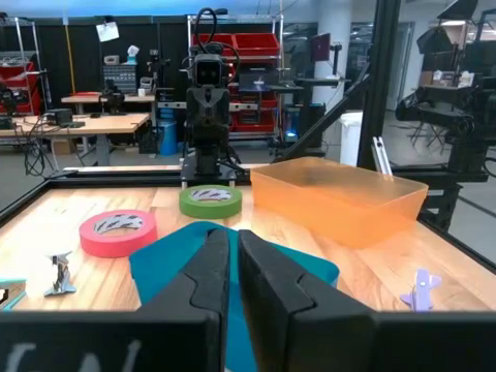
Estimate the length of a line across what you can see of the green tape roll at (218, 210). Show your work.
True size ≈ 11.0 cm
Edge pixels: (180, 202), (241, 202)
Size in pixels = 241 - 180 = 61 px
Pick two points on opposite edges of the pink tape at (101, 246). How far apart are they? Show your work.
True size ≈ 11.2 cm
Edge pixels: (80, 233), (156, 233)
Size in pixels = 156 - 80 = 76 px
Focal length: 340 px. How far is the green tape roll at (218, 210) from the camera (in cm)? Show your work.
Depth = focal length × true size / size in pixels = 340 × 11.0 / 61 = 61.3 cm
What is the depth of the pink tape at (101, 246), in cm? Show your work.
Depth = focal length × true size / size in pixels = 340 × 11.2 / 76 = 50.1 cm
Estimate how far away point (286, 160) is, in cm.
71.6
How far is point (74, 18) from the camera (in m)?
4.147
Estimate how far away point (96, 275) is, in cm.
43.4
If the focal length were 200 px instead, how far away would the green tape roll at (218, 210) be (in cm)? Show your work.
Depth = focal length × true size / size in pixels = 200 × 11.0 / 61 = 36.1 cm
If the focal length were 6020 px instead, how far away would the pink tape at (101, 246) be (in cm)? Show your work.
Depth = focal length × true size / size in pixels = 6020 × 11.2 / 76 = 887.2 cm
